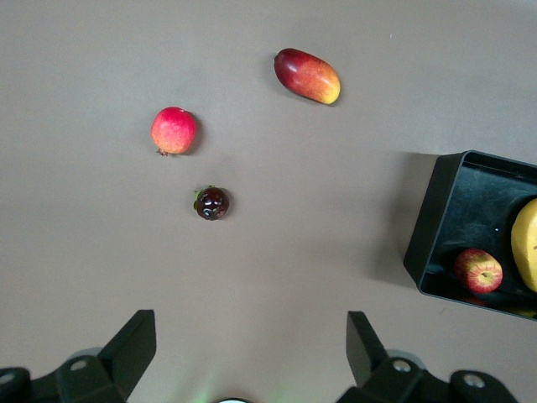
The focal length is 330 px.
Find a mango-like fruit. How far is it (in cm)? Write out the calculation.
Pixel: (303, 73)
Endpoints: (275, 59), (339, 92)
Size in the image = sqrt((339 - 275)**2 + (92 - 59)**2) = 72 px
Physical size ~ 11.9 cm
Depth = focal length * physical size / size in the image = 330 * 11.9 / 72 = 54.5 cm
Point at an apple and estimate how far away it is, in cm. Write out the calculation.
Pixel: (478, 270)
Endpoints: (464, 284), (492, 256)
Size in the image = sqrt((492 - 464)**2 + (284 - 256)**2) = 40 px
Physical size ~ 6.8 cm
Depth = focal length * physical size / size in the image = 330 * 6.8 / 40 = 56.1 cm
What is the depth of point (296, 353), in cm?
67.6
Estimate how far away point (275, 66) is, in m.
0.541
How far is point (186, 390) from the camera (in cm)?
70.5
